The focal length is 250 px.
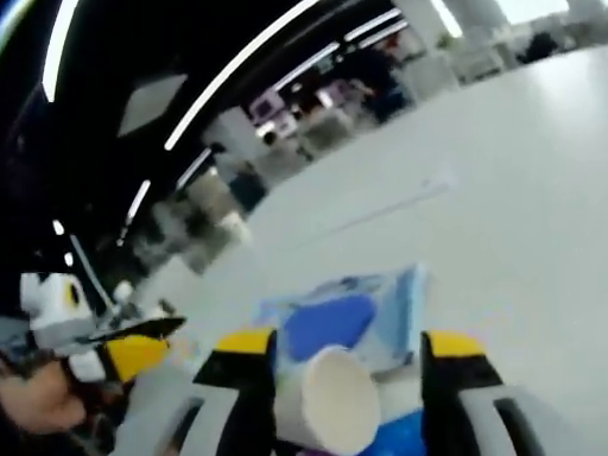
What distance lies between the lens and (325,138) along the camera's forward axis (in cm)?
221.2

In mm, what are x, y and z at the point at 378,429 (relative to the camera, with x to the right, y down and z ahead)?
(43, 137, 125)

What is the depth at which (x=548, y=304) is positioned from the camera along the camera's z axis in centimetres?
10.7

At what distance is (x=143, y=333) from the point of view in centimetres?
22.3

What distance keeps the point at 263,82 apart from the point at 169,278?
4.59 metres

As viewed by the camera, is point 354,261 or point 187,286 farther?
point 187,286

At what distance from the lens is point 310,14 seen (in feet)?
12.20

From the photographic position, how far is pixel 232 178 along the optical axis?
3.54 m

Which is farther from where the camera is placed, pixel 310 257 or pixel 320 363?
pixel 310 257

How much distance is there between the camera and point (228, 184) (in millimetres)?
3570

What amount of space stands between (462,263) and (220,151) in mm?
3792

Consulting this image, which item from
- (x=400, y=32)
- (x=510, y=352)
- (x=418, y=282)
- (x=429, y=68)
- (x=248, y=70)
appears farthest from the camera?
(x=248, y=70)

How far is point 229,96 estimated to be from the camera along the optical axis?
4895 mm

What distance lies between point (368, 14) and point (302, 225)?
5561 mm

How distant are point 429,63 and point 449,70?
0.678ft

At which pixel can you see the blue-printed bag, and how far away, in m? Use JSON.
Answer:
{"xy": [352, 314], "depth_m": 0.228}

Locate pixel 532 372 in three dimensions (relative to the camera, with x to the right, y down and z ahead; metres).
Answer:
(0.134, 0.093, 0.086)

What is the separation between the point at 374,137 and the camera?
78.9cm
